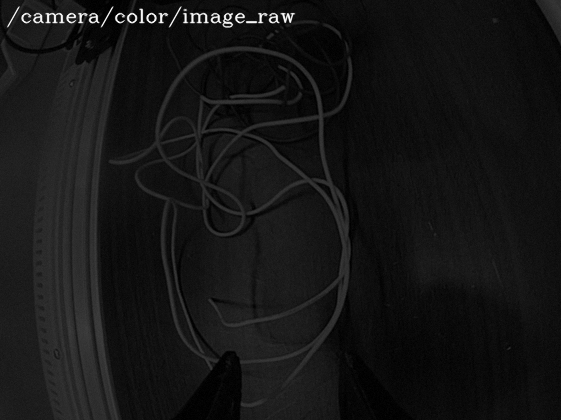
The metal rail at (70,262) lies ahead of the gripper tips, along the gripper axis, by 10 centimetres.
